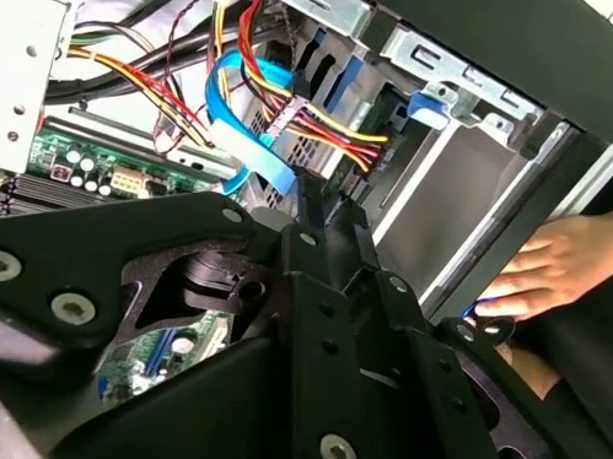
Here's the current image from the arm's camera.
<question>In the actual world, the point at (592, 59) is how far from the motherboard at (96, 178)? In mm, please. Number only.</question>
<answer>285</answer>
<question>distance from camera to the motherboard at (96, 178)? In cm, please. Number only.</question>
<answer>32</answer>
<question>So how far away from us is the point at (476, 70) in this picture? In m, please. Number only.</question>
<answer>0.19</answer>
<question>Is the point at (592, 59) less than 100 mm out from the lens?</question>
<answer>No.</answer>
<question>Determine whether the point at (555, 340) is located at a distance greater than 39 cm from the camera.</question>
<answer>Yes.</answer>
